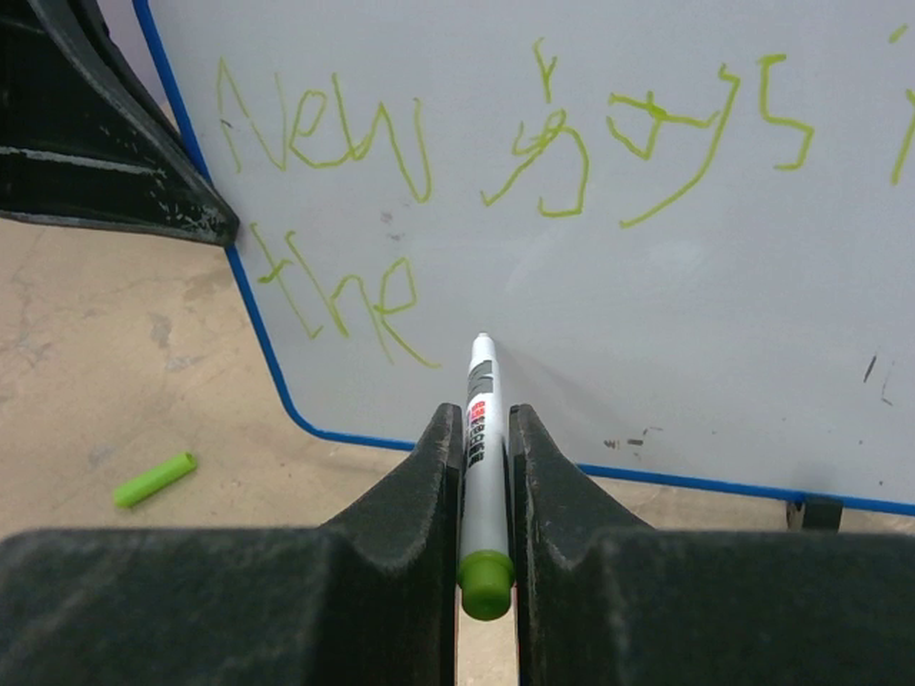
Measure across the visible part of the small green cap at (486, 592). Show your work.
True size ≈ 1.0 cm
Edges: (486, 550), (486, 620)
Size in the image = 620 − 550 = 70 px
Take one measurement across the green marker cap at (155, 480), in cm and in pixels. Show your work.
True size ≈ 4.5 cm
Edges: (115, 501), (194, 460)
Size in the image = √((194 − 115)² + (501 − 460)²) = 89 px
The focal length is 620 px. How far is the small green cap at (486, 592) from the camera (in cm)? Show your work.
Depth = focal length × true size / size in the image = 620 × 1.0 / 70 = 8.9 cm
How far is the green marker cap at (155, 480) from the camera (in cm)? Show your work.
Depth = focal length × true size / size in the image = 620 × 4.5 / 89 = 31.3 cm
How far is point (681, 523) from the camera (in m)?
0.265
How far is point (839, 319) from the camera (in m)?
0.190
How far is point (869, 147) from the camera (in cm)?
16.3
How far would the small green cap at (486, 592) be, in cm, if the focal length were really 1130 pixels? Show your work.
Depth = focal length × true size / size in the image = 1130 × 1.0 / 70 = 16.1 cm
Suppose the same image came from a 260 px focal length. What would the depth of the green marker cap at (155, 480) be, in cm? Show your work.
Depth = focal length × true size / size in the image = 260 × 4.5 / 89 = 13.1 cm
